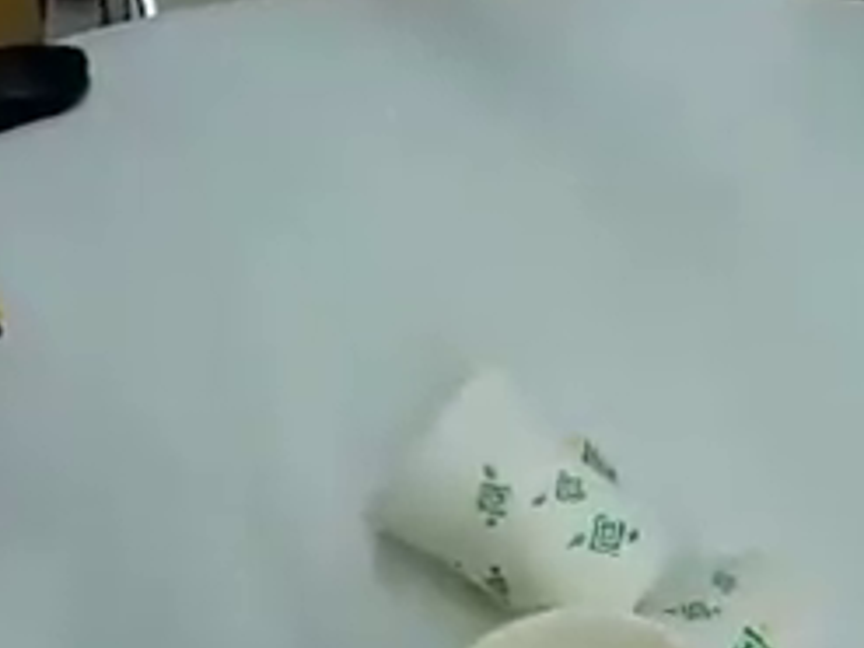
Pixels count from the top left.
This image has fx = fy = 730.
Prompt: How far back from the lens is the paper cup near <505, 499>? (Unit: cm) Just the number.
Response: 21.4

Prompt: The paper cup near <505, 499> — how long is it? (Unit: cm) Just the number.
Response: 8.3

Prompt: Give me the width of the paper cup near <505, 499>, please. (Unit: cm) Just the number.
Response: 5.6

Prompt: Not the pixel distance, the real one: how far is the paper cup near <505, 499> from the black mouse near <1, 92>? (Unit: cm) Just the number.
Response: 36.0

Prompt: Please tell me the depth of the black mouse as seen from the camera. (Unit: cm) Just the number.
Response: 34.8

